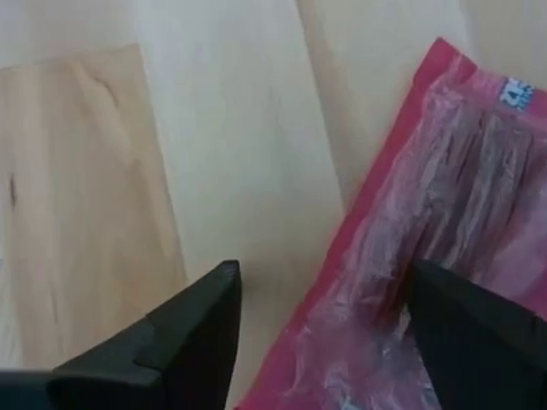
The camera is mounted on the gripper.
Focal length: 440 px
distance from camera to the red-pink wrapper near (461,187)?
113 millimetres
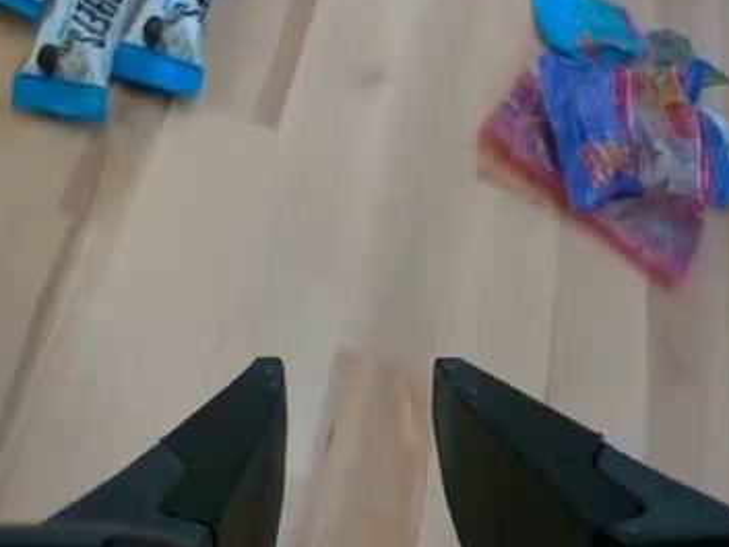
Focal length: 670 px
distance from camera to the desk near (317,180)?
267 millimetres
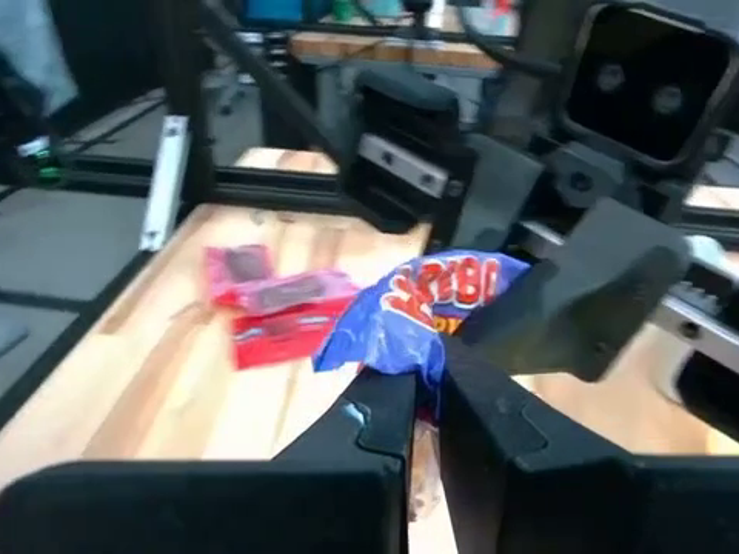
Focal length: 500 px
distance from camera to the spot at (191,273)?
499 millimetres
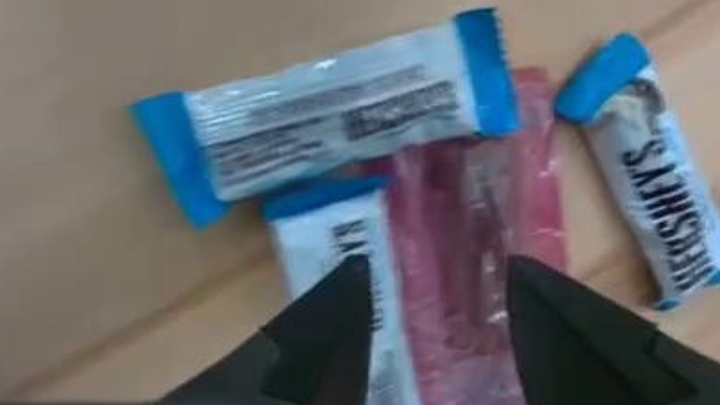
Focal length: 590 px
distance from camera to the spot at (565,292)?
87 millimetres
